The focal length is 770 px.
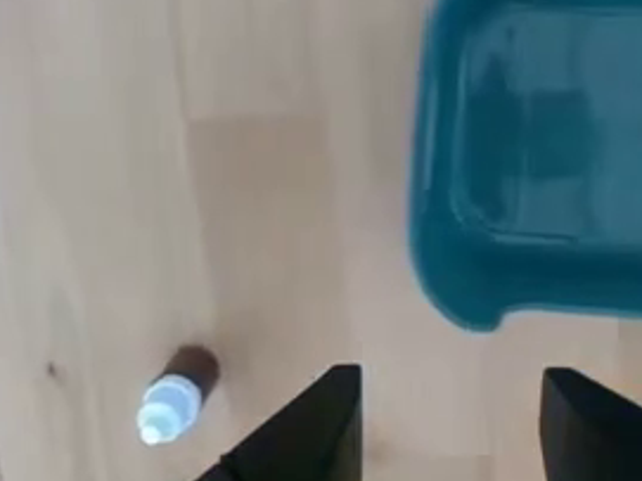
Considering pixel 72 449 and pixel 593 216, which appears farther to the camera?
pixel 72 449

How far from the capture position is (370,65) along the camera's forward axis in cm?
25.0

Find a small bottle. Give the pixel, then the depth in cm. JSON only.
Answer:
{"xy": [176, 411], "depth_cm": 24.8}

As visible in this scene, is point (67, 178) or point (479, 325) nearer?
point (479, 325)

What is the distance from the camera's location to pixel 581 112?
24.2cm

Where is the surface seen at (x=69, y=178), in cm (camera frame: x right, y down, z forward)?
(-8.5, -2.1, 27.2)

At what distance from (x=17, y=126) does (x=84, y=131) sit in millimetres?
23

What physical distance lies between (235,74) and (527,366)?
14.1 cm

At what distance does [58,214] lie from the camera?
0.276 meters

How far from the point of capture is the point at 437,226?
0.747 feet

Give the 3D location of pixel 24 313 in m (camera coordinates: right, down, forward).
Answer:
(-0.106, 0.027, 0.287)

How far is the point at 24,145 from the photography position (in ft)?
0.892

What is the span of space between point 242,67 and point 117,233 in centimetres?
7.3

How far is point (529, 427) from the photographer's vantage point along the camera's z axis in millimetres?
273

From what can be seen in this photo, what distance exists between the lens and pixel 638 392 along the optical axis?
0.868ft

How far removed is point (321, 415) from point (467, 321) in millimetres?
125

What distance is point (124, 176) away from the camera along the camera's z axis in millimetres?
270

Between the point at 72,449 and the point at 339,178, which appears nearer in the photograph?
the point at 339,178
